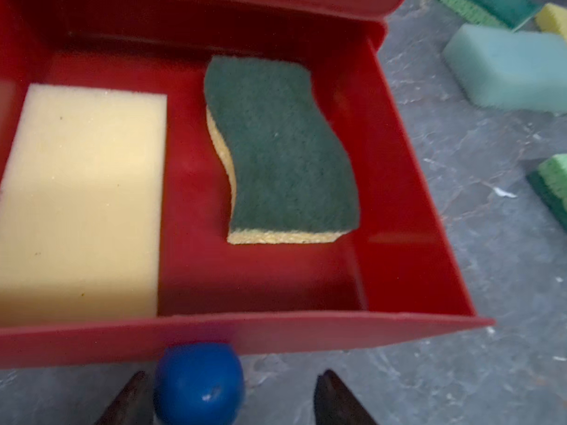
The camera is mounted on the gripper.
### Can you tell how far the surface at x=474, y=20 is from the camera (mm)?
369 millimetres

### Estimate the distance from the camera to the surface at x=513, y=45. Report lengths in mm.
305 millimetres

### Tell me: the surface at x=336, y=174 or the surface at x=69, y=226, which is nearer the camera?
The surface at x=69, y=226

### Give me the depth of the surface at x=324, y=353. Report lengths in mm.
157 millimetres

